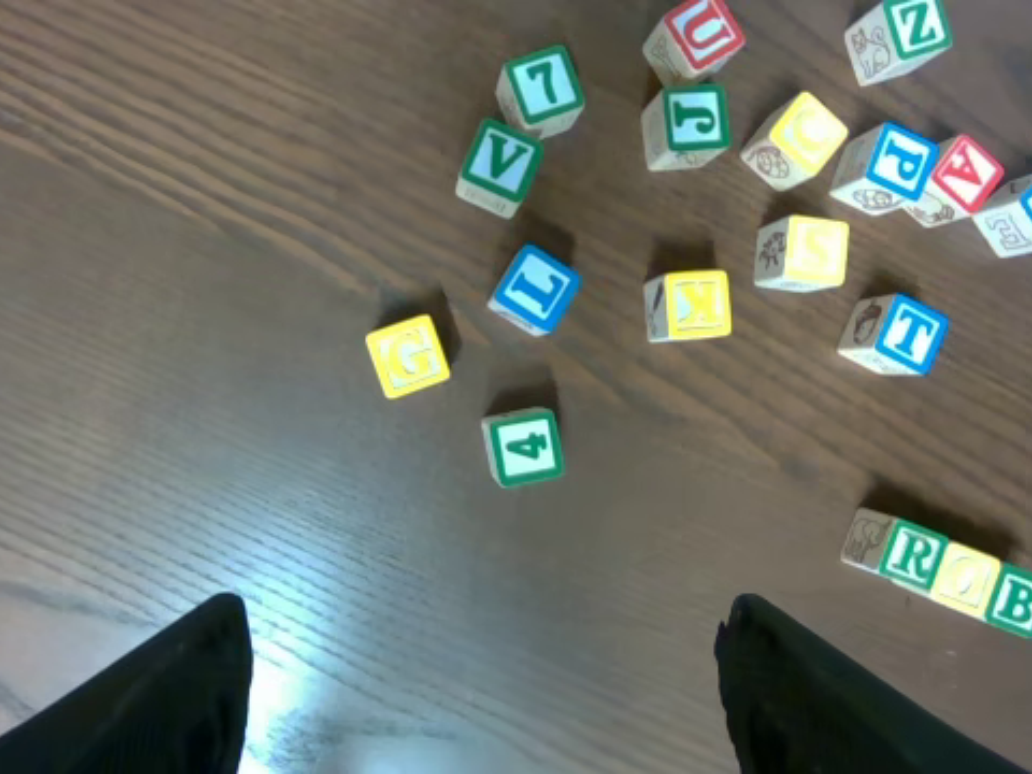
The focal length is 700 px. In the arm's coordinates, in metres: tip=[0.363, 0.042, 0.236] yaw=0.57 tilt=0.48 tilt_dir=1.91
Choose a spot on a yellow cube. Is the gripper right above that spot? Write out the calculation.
Yellow cube: at (405, 353)
Where the gripper would land: (417, 463)
Offset right in the image: about -0.007 m
Offset up in the image: about 0.052 m
Image right, in the arm's axes = (cos(yaw), sin(yaw)) = (cos(0.57), sin(0.57)) = (0.842, 0.540)
Image up, in the arm's axes = (-sin(yaw), cos(yaw)) = (-0.540, 0.842)
Move = offset right * image right + offset up * image up = -0.007 * (0.842, 0.540) + 0.052 * (-0.540, 0.842) = (-0.034, 0.040) m
Target = tip + move = (0.363, 0.042) + (-0.034, 0.040) = (0.329, 0.082) m
Distance to move = sqrt((-0.034)^2 + 0.040^2) = 0.052 m
Lined up (within 0.02 m)? 0.052 >= 0.02, so no
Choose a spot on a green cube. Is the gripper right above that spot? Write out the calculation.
Green cube: at (521, 433)
Where the gripper would land: (417, 463)
Offset right in the image: about 0.045 m
Offset up in the image: about 0.017 m
Image right, in the arm's axes = (cos(yaw), sin(yaw)) = (cos(0.57), sin(0.57)) = (0.842, 0.540)
Image up, in the arm's axes = (-sin(yaw), cos(yaw)) = (-0.540, 0.842)
Move = offset right * image right + offset up * image up = 0.045 * (0.842, 0.540) + 0.017 * (-0.540, 0.842) = (0.029, 0.039) m
Target = tip + move = (0.363, 0.042) + (0.029, 0.039) = (0.392, 0.081) m
Distance to move = sqrt(0.029^2 + 0.039^2) = 0.049 m
Lined up (within 0.02 m)? 0.049 >= 0.02, so no
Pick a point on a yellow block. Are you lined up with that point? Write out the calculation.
Yellow block: at (970, 570)
Where the gripper would land: (417, 463)
Offset right in the image: about 0.266 m
Offset up in the image: about -0.050 m
Image right, in the arm's axes = (cos(yaw), sin(yaw)) = (cos(0.57), sin(0.57)) = (0.842, 0.540)
Image up, in the arm's axes = (-sin(yaw), cos(yaw)) = (-0.540, 0.842)
Move = offset right * image right + offset up * image up = 0.266 * (0.842, 0.540) + (-0.050) * (-0.540, 0.842) = (0.251, 0.102) m
Target = tip + move = (0.363, 0.042) + (0.251, 0.102) = (0.614, 0.144) m
Distance to move = sqrt(0.251^2 + 0.102^2) = 0.271 m
Lined up (within 0.02 m)? 0.271 >= 0.02, so no
